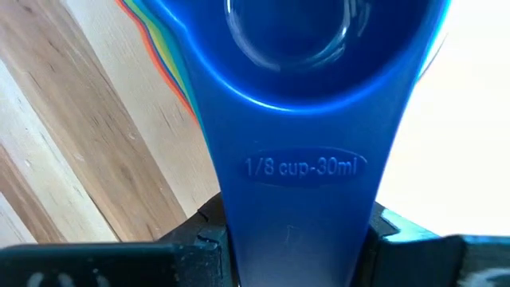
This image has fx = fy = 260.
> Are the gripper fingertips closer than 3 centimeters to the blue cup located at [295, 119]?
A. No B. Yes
A.
